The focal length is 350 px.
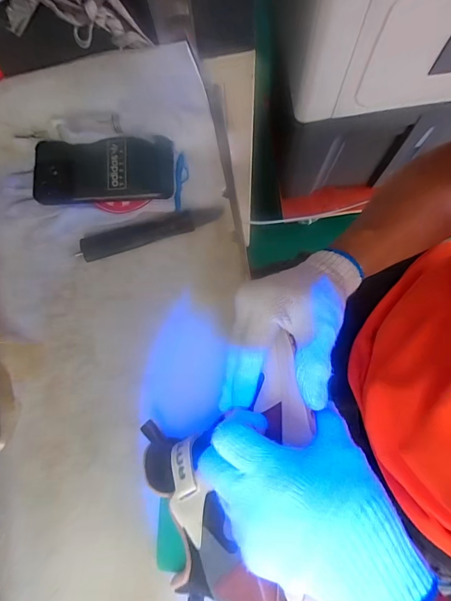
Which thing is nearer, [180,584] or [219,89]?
[180,584]

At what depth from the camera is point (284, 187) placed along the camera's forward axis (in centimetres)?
103.4

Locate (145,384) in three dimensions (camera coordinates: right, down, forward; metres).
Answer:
(-0.088, 0.093, 0.388)

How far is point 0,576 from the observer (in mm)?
352

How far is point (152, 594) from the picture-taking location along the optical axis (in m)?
0.352

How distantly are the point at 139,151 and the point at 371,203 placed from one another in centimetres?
27.1

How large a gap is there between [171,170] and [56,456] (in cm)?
34.5

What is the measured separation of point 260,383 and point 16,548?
1.002 feet

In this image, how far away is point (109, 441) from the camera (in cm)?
37.3

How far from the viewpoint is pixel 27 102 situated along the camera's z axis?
41.9 cm

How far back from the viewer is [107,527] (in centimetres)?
35.9

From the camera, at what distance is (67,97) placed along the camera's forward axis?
41.6 centimetres

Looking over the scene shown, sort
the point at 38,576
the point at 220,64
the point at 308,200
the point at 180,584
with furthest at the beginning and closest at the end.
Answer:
the point at 308,200
the point at 220,64
the point at 38,576
the point at 180,584

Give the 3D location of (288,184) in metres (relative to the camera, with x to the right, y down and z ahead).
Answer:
(0.185, -0.340, 1.027)

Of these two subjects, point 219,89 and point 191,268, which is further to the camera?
point 219,89

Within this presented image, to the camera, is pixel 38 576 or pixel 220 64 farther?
pixel 220 64

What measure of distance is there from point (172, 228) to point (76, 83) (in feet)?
0.661

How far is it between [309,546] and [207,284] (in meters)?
0.268

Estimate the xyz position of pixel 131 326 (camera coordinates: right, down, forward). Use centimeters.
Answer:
(-10.7, 2.9, 40.0)

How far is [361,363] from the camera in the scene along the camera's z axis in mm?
491

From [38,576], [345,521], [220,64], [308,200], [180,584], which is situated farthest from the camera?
[308,200]

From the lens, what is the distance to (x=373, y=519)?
216 mm

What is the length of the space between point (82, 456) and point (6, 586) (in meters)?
0.139
